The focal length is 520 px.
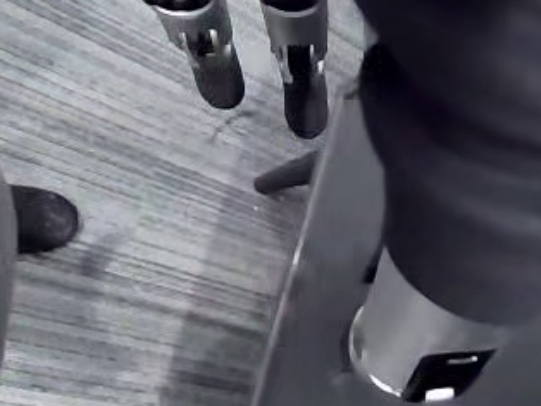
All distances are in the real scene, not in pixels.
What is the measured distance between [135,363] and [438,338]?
55.3 cm

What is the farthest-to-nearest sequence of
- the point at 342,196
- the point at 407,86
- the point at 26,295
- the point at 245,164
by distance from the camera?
the point at 245,164 → the point at 26,295 → the point at 342,196 → the point at 407,86

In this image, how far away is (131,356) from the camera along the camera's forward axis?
605 mm

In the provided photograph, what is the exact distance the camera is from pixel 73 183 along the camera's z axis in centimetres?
58.7

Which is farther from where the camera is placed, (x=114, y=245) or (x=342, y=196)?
(x=114, y=245)

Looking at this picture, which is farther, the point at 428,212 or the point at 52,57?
the point at 52,57

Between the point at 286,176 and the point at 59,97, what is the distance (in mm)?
246

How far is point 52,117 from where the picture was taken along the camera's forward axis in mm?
581

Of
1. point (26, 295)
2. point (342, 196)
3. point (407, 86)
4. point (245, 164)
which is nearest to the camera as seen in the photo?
point (407, 86)

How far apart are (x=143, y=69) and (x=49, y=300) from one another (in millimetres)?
262

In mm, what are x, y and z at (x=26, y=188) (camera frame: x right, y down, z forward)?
(-228, -14, 553)

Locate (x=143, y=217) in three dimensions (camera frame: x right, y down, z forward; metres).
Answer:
(-0.136, 0.017, 0.613)

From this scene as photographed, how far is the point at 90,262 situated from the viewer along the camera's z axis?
0.59m

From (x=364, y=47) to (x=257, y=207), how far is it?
28.1 centimetres

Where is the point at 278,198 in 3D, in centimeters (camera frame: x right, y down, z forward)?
(1.1, -0.5, 67.9)

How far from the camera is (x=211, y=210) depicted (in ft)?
2.11

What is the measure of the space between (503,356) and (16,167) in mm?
503

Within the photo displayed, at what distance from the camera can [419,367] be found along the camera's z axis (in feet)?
0.39

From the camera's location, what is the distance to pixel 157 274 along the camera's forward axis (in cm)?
61.7

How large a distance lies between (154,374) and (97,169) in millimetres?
232

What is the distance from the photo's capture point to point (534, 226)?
0.06m

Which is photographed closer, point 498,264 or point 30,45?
point 498,264

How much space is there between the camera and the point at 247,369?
2.155 ft
